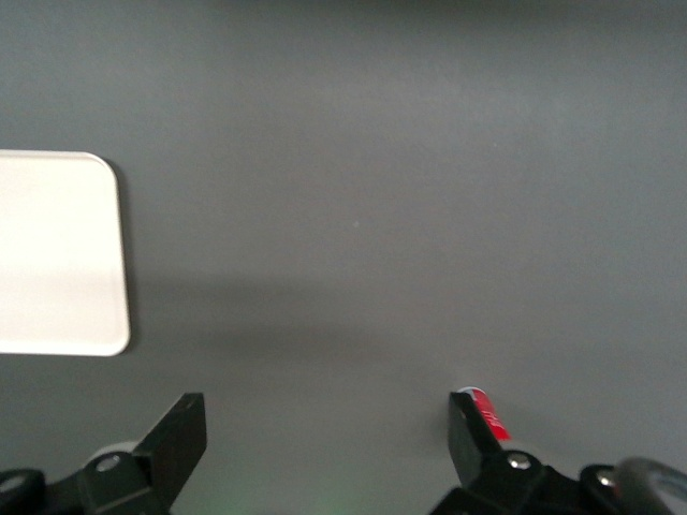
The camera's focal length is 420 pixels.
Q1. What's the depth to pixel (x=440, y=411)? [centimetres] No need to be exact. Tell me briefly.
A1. 58 centimeters or so.

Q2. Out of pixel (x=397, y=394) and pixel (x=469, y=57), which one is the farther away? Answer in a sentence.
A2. My answer is pixel (x=397, y=394).

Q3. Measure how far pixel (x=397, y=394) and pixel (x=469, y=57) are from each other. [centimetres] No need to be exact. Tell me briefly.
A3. Approximately 45 centimeters.

